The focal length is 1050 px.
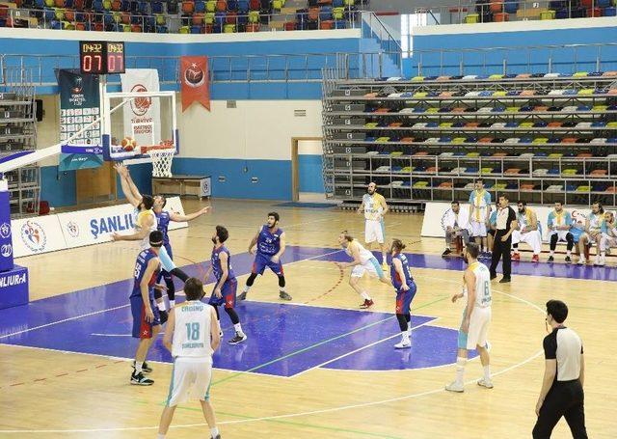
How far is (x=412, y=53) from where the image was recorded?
37375 millimetres

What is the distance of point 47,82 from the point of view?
110ft

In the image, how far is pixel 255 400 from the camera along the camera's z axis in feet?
43.0

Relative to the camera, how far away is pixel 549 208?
86.7 ft

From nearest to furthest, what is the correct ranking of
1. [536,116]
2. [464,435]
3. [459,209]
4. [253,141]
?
1. [464,435]
2. [459,209]
3. [536,116]
4. [253,141]

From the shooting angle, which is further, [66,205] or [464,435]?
[66,205]

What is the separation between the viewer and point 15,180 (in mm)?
32375

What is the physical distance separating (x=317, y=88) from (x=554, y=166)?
29.2 feet

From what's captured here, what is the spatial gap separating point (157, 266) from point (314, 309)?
18.2ft

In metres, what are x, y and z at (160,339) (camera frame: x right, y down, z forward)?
(-2.35, 1.90, 16.62)

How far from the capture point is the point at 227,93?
125 feet

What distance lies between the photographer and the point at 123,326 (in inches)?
701

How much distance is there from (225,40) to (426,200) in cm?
1019

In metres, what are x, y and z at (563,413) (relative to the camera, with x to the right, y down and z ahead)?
(2.27, 1.73, 9.31)

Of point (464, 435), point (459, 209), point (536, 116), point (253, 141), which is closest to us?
point (464, 435)

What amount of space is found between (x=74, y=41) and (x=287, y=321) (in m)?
19.9

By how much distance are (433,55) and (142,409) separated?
2449 cm

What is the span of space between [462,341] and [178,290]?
893cm

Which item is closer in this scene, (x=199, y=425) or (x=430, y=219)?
(x=199, y=425)

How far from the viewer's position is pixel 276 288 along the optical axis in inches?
827

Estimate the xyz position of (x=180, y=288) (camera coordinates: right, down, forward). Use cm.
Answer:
(-258, 138, 2114)

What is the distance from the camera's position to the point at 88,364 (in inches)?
600

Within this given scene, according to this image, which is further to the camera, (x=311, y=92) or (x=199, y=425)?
(x=311, y=92)
